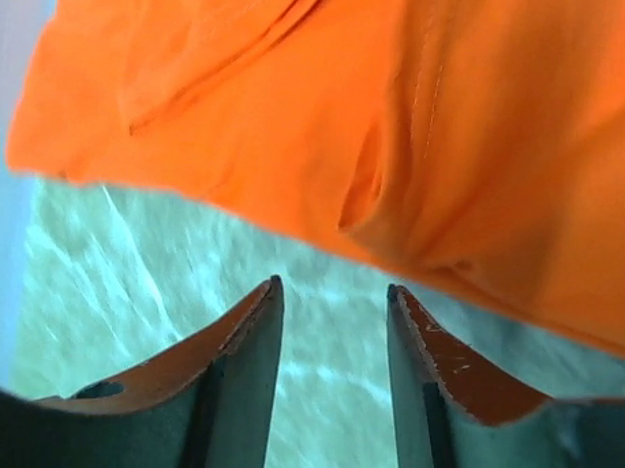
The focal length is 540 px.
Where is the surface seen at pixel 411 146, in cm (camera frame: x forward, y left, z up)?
(16.6, -3.1, 2.7)

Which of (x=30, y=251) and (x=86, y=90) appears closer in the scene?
(x=86, y=90)

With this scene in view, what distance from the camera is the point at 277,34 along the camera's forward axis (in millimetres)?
201

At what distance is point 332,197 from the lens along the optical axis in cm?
19.9

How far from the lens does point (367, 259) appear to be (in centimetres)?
19.5

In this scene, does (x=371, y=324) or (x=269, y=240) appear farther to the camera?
(x=269, y=240)

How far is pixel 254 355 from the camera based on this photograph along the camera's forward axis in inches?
4.39

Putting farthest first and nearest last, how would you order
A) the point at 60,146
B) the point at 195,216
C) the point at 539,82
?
the point at 60,146 > the point at 195,216 > the point at 539,82

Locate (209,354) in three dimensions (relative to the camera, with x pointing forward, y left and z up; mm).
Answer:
(95, 18, -21)

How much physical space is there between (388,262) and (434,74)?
65 millimetres

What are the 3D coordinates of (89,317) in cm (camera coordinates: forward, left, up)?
(31.0, 12.5, -4.7)

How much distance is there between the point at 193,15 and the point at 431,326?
0.17 m

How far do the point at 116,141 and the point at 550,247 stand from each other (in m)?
0.20

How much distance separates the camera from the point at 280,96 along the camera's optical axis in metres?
0.20

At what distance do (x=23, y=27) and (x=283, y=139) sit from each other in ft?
0.67

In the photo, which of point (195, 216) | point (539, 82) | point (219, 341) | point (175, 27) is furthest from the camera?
point (195, 216)

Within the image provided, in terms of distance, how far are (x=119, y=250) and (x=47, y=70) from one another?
0.10 m

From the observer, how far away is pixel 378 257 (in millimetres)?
186

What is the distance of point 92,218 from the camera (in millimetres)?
307

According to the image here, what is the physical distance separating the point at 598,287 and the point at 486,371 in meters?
0.09

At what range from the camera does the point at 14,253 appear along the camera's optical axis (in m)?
0.35

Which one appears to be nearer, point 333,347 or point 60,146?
point 333,347

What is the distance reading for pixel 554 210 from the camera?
15.4 centimetres
